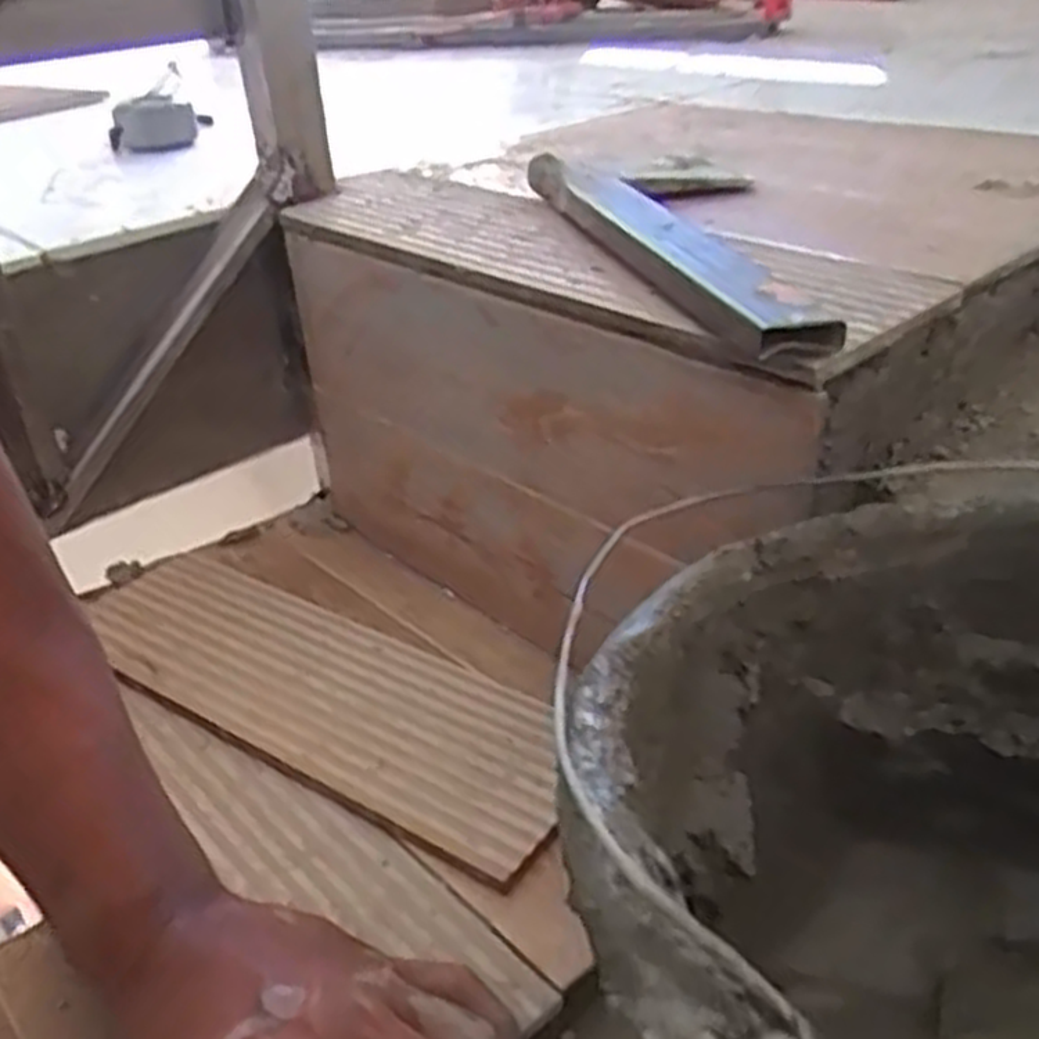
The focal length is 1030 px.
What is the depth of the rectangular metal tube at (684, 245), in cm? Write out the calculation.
Edges: (531, 160), (823, 358)
Physical size ~ 15.4 cm
Size in the image = sqrt((823 - 531)**2 + (358 - 160)**2) = 353 px
Depth = focal length * physical size / size in the image = 1030 * 15.4 / 353 = 44.9 cm
